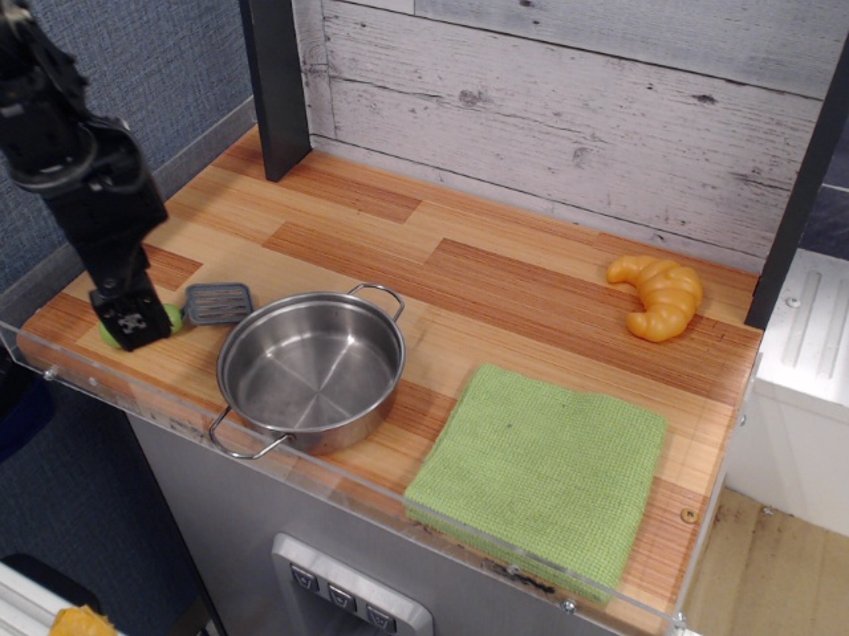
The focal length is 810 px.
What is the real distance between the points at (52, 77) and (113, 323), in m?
0.12
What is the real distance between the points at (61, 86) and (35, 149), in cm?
3.1
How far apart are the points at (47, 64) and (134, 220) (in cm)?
8.9
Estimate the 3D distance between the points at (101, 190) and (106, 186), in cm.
0.3
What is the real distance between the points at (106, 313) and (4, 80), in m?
0.11
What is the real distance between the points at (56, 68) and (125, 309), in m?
0.11
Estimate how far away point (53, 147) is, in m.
0.35
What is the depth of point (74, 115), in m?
0.35
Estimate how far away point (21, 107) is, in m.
0.33
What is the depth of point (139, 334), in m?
0.42
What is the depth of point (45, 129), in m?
0.34
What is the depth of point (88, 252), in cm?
38.6
